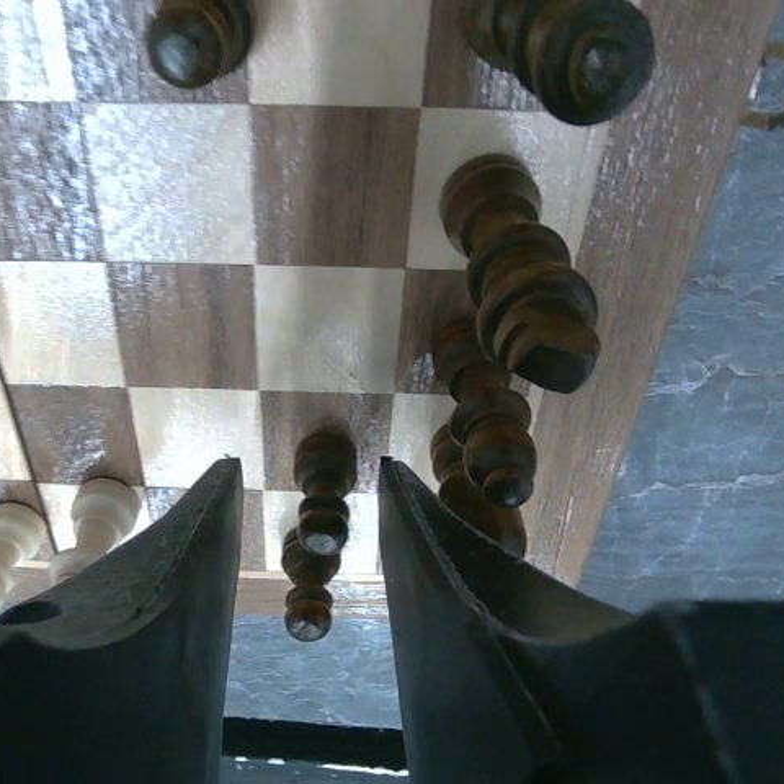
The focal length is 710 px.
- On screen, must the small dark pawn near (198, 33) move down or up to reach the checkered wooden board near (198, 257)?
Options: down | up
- down
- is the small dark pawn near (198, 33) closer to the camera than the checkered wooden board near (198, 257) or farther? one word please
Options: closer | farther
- closer
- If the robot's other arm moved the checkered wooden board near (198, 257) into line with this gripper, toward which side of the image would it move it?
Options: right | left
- right
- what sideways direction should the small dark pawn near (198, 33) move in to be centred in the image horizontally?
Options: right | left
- right
